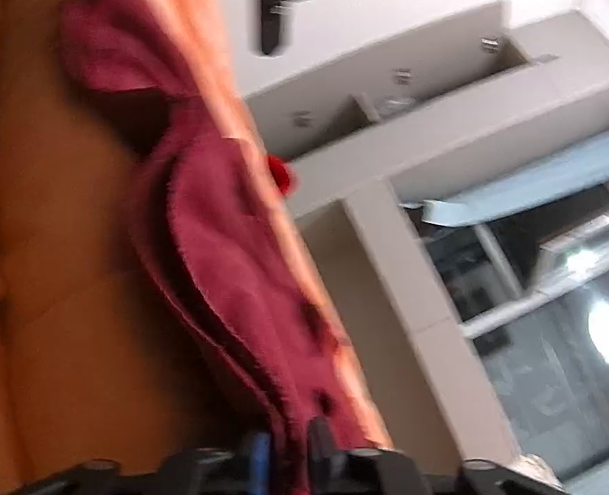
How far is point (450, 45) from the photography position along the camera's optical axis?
2498 mm

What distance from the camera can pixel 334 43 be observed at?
227.6 centimetres

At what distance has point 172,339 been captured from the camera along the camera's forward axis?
157mm

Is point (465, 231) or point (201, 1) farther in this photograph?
point (465, 231)

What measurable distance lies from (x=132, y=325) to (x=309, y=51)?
2302mm

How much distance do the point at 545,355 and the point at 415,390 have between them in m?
0.87

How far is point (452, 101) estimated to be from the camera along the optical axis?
2.41 m

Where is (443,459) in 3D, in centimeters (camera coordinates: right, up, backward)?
(66.3, -98.4, -223.6)

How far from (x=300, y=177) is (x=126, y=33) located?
85.50 inches

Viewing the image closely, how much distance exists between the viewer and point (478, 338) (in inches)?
107.68

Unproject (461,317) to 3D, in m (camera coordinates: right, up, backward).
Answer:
(0.865, -0.369, -2.748)

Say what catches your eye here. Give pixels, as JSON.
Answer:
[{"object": "red shirt", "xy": [228, 254]}]

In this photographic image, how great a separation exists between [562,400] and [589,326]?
46.3 centimetres

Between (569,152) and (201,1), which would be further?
(569,152)

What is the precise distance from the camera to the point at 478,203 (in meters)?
2.54

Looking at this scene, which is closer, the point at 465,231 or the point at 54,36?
the point at 54,36

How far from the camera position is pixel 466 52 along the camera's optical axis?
2.57m

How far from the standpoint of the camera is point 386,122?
95.52 inches
